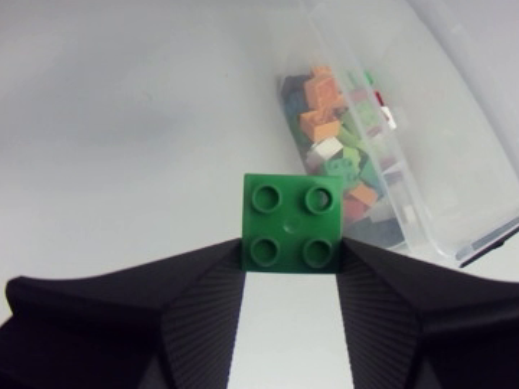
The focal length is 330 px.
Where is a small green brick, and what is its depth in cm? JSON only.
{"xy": [290, 211], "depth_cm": 9.8}
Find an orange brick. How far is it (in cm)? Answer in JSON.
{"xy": [364, 195], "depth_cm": 25.6}
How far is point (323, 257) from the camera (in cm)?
9.7
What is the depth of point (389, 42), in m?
0.395
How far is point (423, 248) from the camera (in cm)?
17.5
